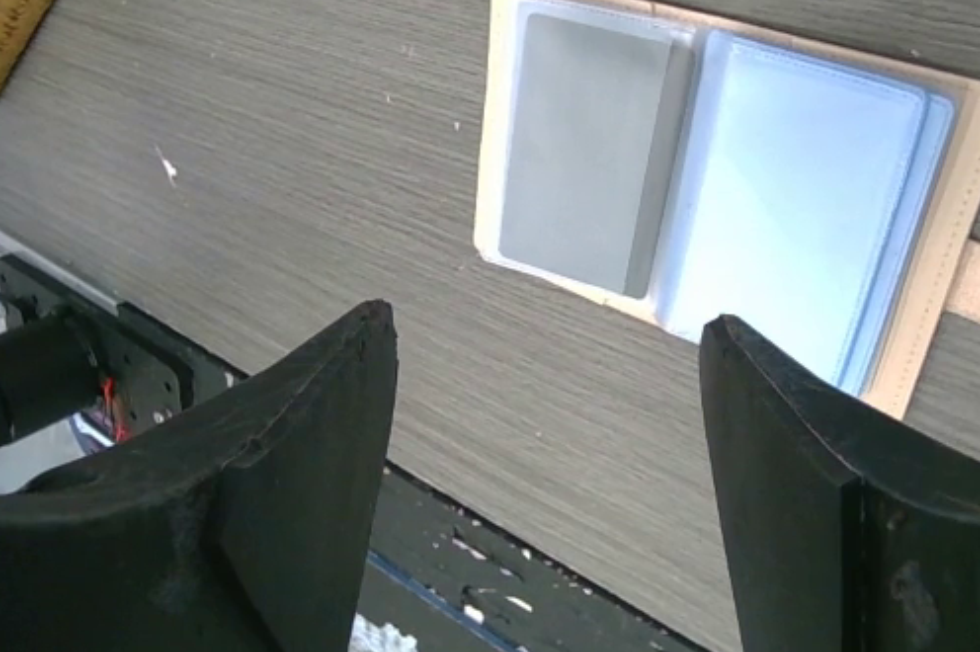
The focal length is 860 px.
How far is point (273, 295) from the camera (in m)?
0.41
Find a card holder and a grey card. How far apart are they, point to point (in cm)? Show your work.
Card holder: at (735, 168), depth ~ 24.9 cm
Grey card: at (603, 80), depth ~ 26.1 cm
Gap in the image plane ~ 4.7 cm
Depth gap = 26.1 - 24.9 = 1.2 cm
Straight-line distance = sqrt(gap in the image plane**2 + depth gap**2) = sqrt(4.7**2 + 1.2**2) = 4.9 cm
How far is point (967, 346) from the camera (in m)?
0.23
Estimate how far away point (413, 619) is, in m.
0.42
